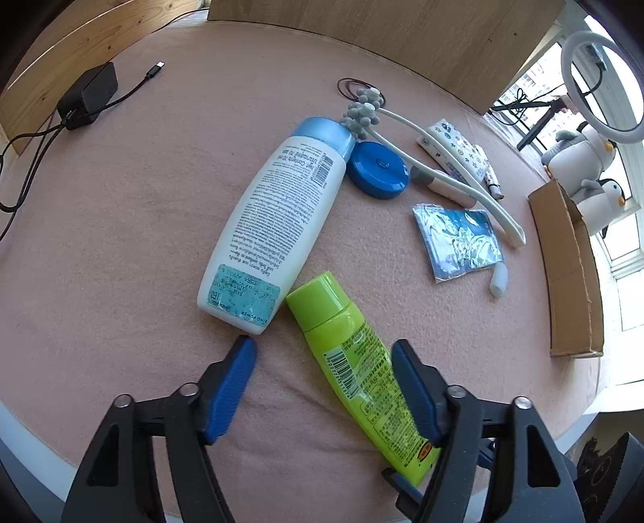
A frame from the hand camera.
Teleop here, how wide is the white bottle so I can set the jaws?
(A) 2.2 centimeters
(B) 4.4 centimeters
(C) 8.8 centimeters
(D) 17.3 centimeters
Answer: (B) 4.4 centimeters
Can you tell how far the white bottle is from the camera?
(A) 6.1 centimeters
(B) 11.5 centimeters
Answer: (B) 11.5 centimeters
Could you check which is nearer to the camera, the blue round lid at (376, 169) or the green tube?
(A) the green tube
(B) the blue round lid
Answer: (A) the green tube
